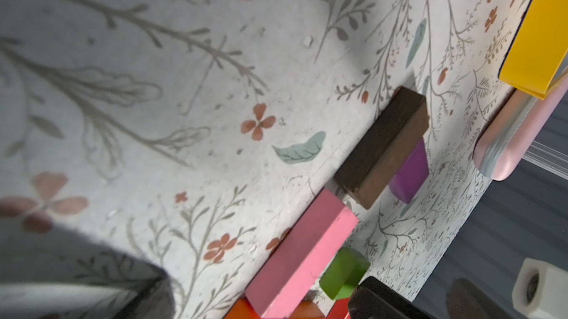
- fingertips → the pink block near (303, 252) (centimetres): 3.6
